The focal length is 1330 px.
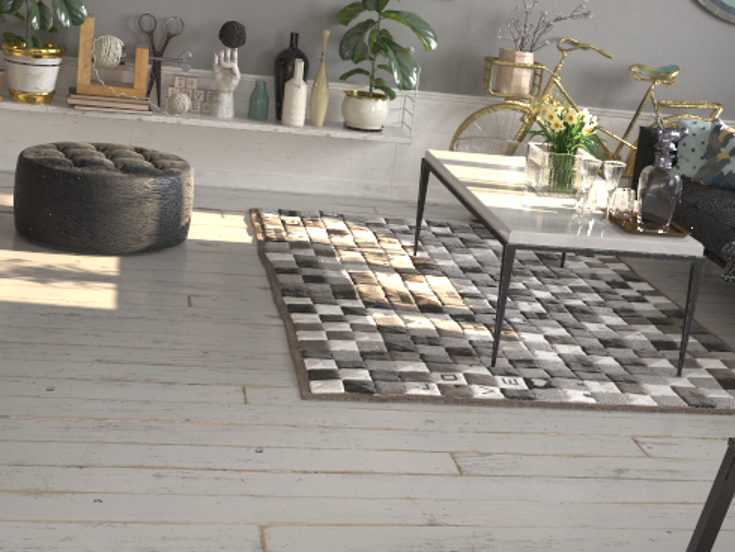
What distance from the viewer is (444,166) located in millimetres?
5476

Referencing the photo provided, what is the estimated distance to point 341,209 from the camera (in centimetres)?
677

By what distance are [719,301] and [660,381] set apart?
1.35 m

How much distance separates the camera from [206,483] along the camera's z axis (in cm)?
353

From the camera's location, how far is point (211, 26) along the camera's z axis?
6772 millimetres

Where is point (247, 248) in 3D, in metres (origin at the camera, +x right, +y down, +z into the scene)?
(-0.52, -0.12, 5.83)

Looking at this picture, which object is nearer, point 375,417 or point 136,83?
point 375,417

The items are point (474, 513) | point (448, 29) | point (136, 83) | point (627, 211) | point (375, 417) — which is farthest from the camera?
point (448, 29)

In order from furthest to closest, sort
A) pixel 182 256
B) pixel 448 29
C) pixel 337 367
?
pixel 448 29 > pixel 182 256 > pixel 337 367

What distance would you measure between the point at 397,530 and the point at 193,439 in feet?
2.38

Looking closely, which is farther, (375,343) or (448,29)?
(448,29)

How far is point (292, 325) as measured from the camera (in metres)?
4.83

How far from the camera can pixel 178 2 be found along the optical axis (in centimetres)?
671

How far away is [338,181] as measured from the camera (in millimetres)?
7089

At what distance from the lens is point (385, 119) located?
6.81 m

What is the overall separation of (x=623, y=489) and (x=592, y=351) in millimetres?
1211

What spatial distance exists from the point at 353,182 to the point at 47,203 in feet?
6.82

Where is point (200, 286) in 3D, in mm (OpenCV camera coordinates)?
(-642, 39, 5218)

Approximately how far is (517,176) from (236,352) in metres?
1.54

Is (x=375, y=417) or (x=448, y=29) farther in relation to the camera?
(x=448, y=29)

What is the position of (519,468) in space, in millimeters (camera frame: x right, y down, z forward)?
(437, 552, 3819)

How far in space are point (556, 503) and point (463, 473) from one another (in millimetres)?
286

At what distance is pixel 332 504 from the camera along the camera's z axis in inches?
137
